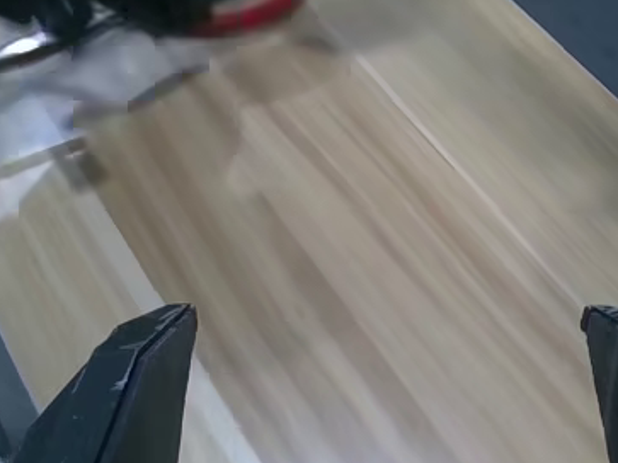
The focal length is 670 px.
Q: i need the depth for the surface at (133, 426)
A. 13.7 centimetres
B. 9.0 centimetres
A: B
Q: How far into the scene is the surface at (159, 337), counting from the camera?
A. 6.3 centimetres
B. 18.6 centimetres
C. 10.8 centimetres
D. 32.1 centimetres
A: C
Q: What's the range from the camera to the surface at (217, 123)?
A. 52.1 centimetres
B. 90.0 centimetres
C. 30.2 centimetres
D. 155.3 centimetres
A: C
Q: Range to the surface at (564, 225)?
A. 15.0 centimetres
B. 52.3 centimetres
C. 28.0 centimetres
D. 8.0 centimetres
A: C
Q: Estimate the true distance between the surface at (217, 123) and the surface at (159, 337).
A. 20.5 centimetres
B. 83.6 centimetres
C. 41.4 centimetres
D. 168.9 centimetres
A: A
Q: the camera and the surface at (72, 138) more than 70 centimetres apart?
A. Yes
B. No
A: B
